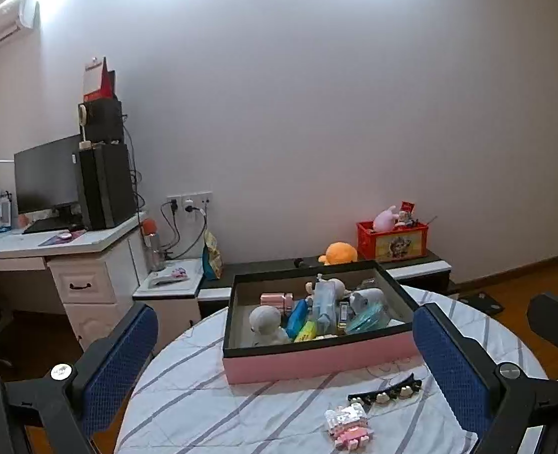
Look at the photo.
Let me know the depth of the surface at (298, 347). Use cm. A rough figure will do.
About 36 centimetres.
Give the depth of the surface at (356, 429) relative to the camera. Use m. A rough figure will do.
About 0.26 metres.
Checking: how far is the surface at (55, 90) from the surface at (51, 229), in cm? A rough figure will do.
About 83 centimetres.
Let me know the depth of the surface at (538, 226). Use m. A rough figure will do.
About 1.71 metres.
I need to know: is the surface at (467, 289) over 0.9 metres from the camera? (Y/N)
Y.
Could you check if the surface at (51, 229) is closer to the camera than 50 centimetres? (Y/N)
N.
